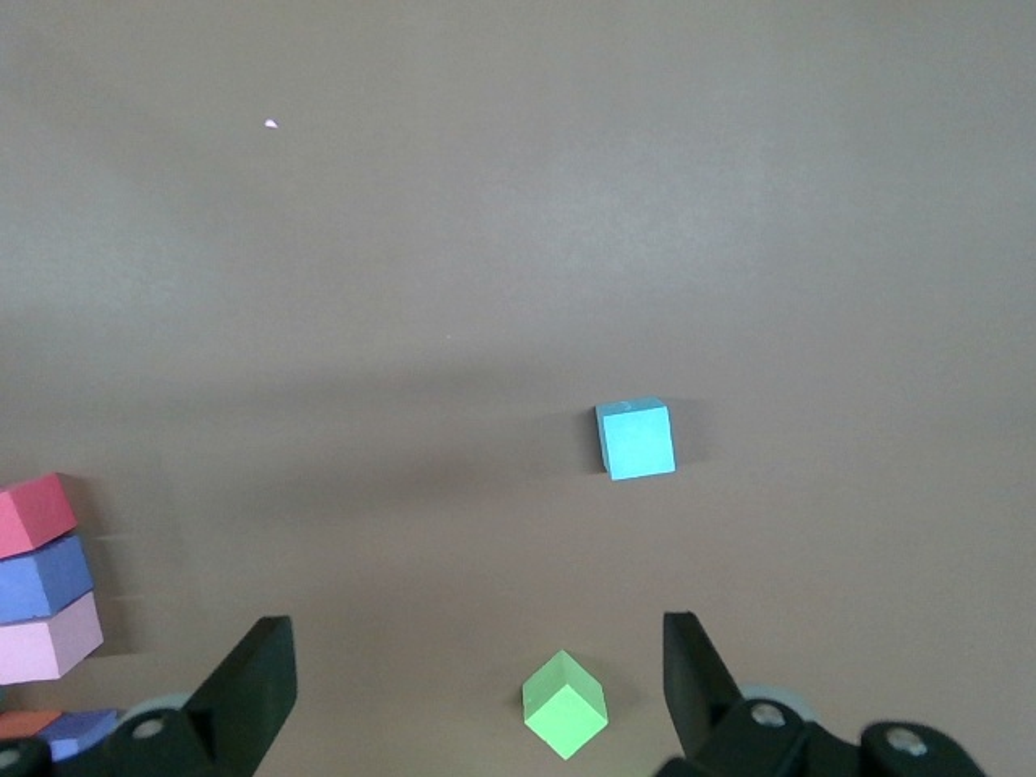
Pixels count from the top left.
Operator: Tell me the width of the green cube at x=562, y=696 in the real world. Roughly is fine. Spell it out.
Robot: eight centimetres
